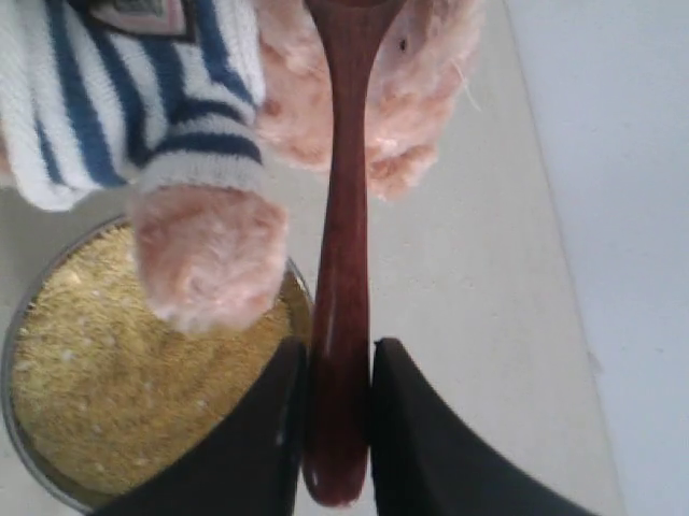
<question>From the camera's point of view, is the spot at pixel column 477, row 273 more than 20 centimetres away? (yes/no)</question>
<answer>yes</answer>
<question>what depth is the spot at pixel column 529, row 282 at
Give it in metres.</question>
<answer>About 0.483 metres from the camera.</answer>
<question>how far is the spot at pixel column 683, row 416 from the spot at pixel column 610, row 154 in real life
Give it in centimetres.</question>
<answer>Just about 23.3 centimetres.</answer>
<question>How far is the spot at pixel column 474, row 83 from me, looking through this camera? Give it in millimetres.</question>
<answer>That's 487 millimetres.</answer>
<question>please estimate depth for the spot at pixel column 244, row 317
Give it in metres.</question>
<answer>Looks like 0.164 metres.</answer>
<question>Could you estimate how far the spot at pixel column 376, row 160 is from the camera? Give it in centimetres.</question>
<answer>Roughly 22.6 centimetres from the viewpoint.</answer>
